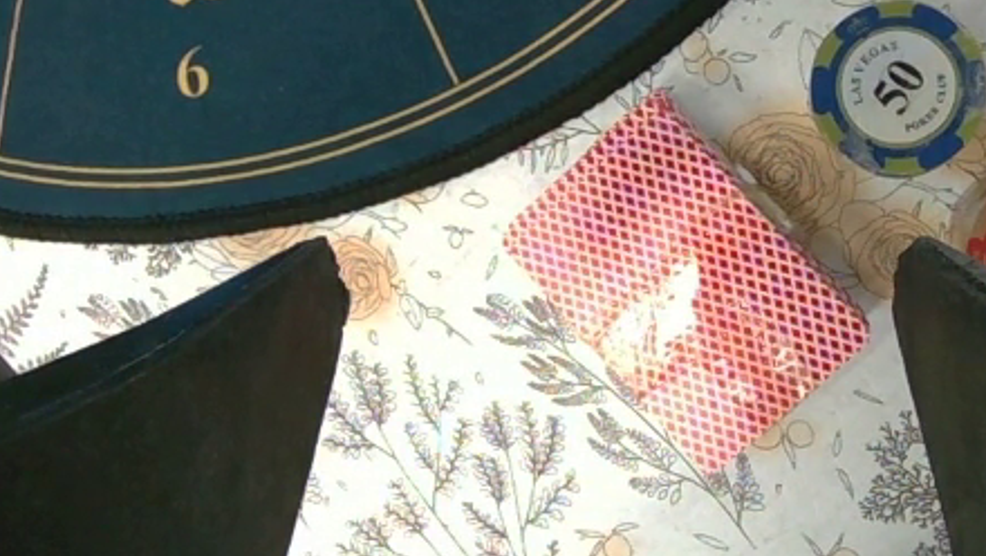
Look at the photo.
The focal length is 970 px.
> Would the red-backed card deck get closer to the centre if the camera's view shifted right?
yes
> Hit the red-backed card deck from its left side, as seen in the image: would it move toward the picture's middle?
no
